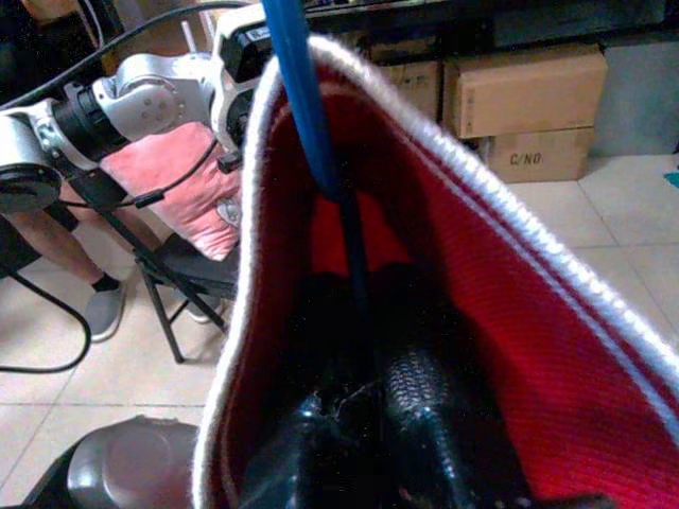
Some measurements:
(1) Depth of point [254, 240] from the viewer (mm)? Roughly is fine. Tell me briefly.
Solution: Point [254, 240] sits about 64 mm away.
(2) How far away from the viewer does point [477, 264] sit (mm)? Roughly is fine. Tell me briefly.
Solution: Roughly 70 mm.
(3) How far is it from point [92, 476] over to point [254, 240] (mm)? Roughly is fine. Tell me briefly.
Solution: About 350 mm.
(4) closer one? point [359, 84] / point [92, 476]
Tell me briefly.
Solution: Point [359, 84], I think.
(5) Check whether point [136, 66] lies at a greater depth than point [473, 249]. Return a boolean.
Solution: true
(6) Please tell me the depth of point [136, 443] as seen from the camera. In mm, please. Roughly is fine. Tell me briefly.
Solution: I'd say 349 mm.
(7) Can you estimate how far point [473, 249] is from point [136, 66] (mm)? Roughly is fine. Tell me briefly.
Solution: It's about 352 mm.
